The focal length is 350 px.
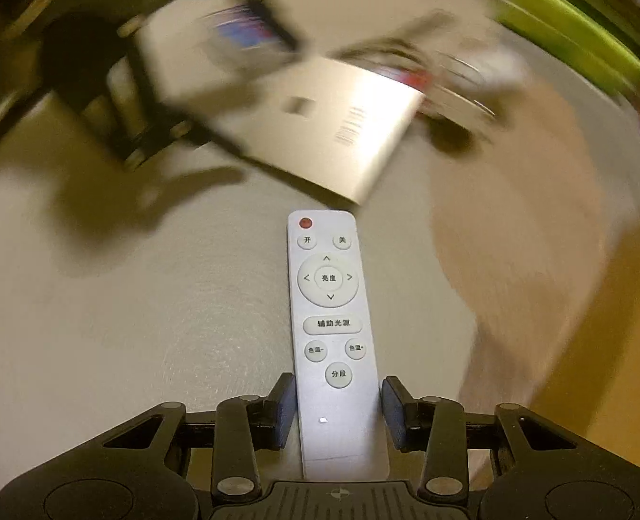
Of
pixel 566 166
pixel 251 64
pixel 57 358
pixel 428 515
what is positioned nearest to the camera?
pixel 428 515

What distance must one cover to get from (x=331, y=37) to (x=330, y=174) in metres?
0.178

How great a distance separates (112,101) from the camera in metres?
0.116

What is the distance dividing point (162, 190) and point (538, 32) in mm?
539

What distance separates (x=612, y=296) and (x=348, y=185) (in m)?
0.200

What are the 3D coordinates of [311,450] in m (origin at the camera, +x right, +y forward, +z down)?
(-0.004, 0.118, 0.069)

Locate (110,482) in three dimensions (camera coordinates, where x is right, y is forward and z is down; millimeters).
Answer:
(-39, 46, 38)

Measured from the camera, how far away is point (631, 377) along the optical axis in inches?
6.95

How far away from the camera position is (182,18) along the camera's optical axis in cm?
26.6

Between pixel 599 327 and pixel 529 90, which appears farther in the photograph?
pixel 529 90

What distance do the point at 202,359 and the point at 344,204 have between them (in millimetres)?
108

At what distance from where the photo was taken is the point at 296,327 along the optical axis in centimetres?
14.0

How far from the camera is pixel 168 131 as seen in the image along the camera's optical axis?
14.2cm

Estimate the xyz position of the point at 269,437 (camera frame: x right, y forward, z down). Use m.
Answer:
(-0.015, 0.091, 0.050)

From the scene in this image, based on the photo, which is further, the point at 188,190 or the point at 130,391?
the point at 188,190

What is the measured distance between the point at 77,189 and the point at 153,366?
0.388 feet

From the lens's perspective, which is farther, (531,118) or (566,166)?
(531,118)

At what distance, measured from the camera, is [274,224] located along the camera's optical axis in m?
0.181

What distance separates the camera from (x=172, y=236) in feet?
0.559

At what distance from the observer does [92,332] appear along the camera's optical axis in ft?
0.470

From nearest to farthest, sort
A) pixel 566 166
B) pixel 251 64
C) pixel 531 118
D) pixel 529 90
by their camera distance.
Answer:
pixel 251 64 → pixel 566 166 → pixel 531 118 → pixel 529 90

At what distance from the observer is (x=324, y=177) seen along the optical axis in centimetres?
18.3

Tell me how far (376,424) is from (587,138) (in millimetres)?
385
